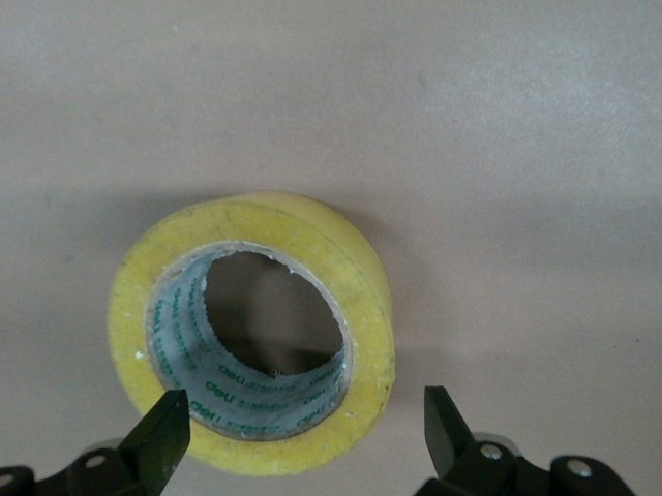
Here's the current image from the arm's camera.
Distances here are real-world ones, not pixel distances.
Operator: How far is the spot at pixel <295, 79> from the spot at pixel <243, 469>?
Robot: 6.3 in
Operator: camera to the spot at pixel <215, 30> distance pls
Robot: 6.6 in
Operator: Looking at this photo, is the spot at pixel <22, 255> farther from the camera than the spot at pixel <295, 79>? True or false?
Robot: true
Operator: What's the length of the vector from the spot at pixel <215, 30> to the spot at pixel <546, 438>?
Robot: 9.2 in
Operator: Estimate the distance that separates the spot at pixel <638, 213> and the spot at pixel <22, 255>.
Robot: 11.2 in
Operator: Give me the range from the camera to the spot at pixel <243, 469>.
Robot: 6.3 in
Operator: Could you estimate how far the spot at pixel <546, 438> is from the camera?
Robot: 7.2 in
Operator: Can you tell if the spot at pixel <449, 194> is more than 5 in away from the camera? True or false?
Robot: true
